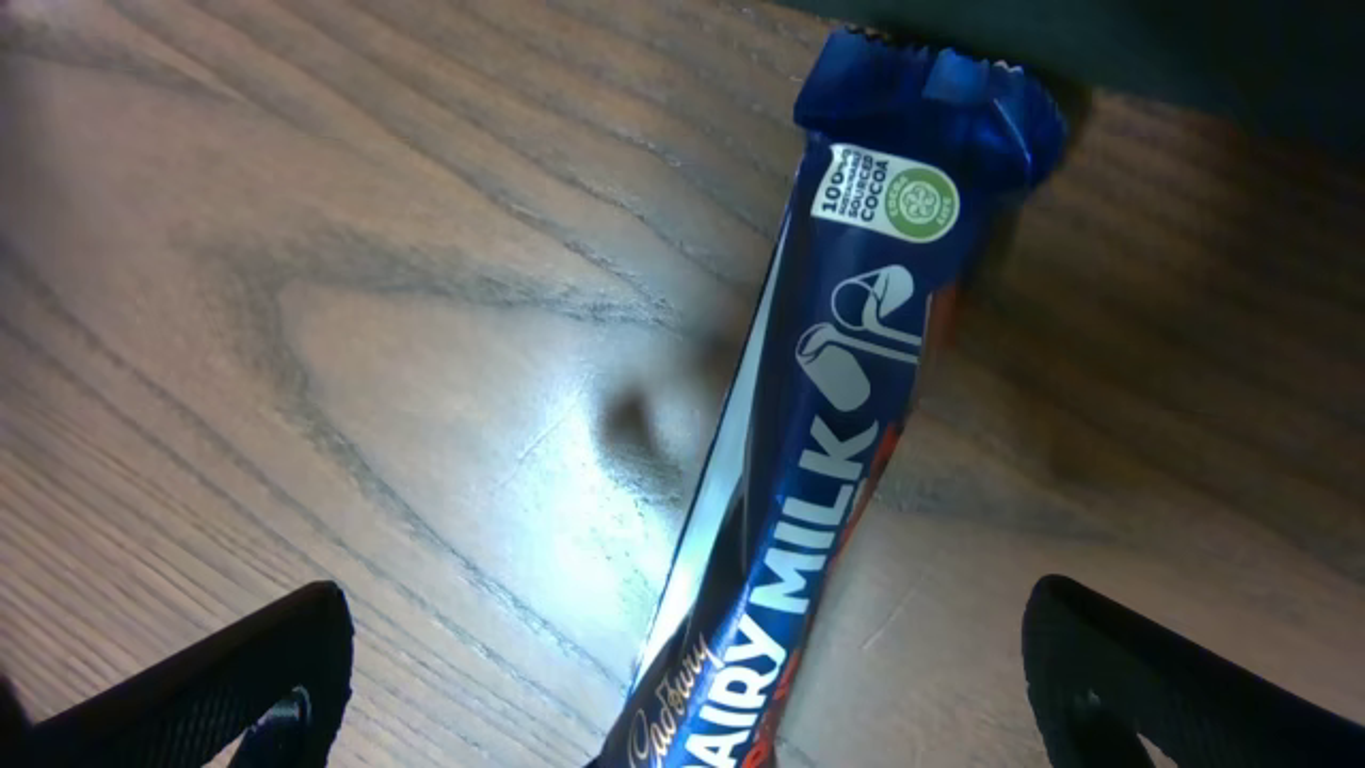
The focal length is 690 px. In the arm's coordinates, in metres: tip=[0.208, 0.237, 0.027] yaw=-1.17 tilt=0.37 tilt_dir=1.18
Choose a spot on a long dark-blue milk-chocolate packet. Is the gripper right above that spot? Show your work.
Long dark-blue milk-chocolate packet: pixel (935, 126)
Where the gripper would land: (701, 586)
Offset right in the picture ≈ 0.030 m
Offset up in the picture ≈ 0.069 m
Picture right, in the arm's axes = (cos(yaw), sin(yaw)) = (cos(-1.17), sin(-1.17)) = (0.390, -0.921)
Picture up, in the arm's axes = (-sin(yaw), cos(yaw)) = (0.921, 0.390)
Move = offset right × picture right + offset up × picture up = 0.030 × (0.390, -0.921) + 0.069 × (0.921, 0.390) = (0.075, -0.001) m
Goal = tip + move = (0.208, 0.237) + (0.075, -0.001) = (0.283, 0.236) m
Distance to move = √(0.075² + (-0.001)²) = 0.075 m
Lined up (within 0.02 m)? 0.075 ≥ 0.02, so no
